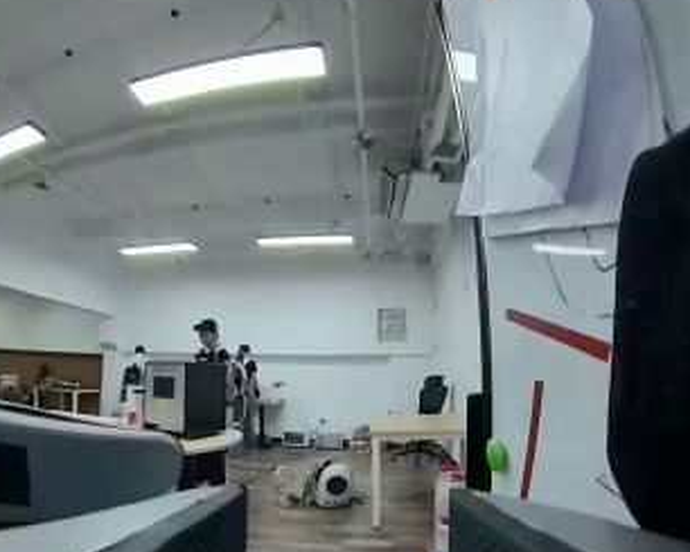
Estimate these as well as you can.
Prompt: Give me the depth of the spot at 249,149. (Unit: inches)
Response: 129.8 inches

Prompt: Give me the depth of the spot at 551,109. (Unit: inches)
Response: 7.4 inches

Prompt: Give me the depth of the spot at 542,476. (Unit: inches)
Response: 7.4 inches

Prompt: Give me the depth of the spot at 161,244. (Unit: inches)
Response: 180.4 inches

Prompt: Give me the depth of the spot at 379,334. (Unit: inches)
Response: 191.1 inches

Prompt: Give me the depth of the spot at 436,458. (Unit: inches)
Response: 155.2 inches

